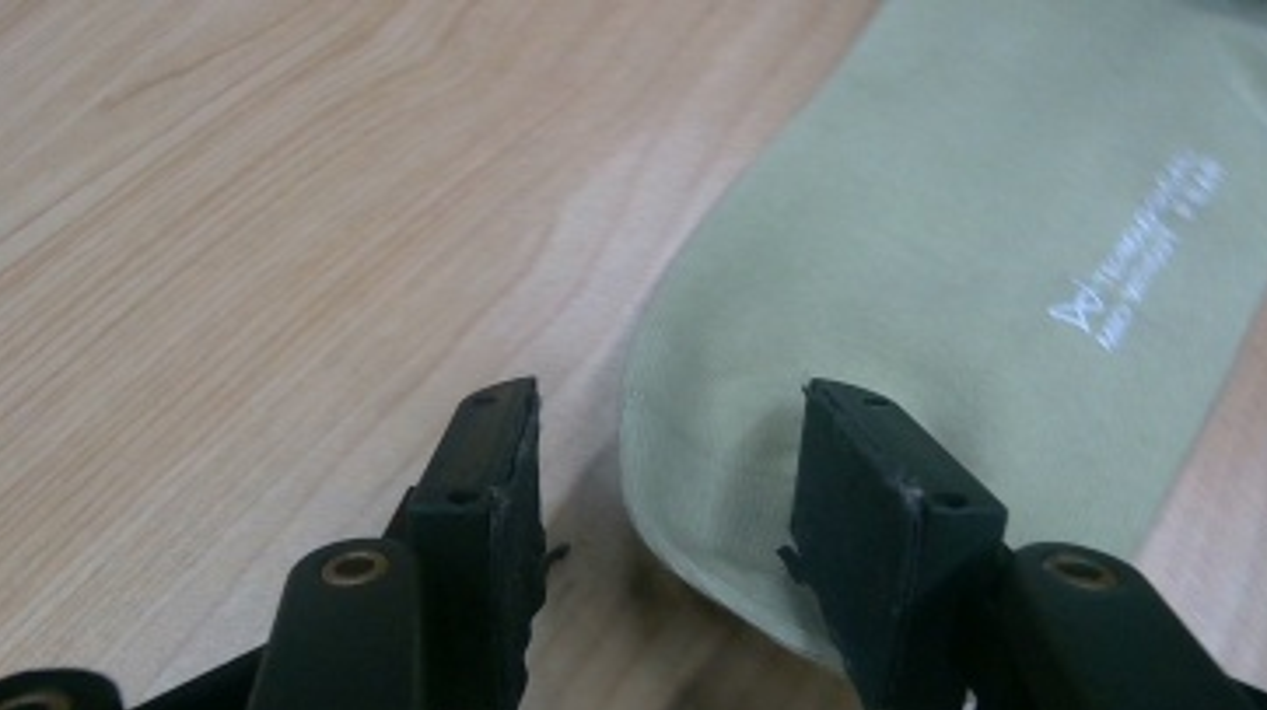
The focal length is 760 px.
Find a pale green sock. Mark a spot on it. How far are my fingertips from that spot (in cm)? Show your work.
Where the fingertips would meet: pixel (671, 463), depth ≈ 11.2 cm
Pale green sock: pixel (992, 246), depth ≈ 10.8 cm
Forward = object depth − fingertip depth = 10.8 − 11.2 = -0.4 cm
Right of the fingertips ≈ 4.6 cm
Down from the fingertips ≈ -3.1 cm
Total distance = √(forward² + right² + down²) = √((-0.4)² + 4.6² + (-3.1)²) = 5.6 cm
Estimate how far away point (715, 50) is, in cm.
14.9
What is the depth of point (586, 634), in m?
0.11
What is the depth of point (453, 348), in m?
0.13
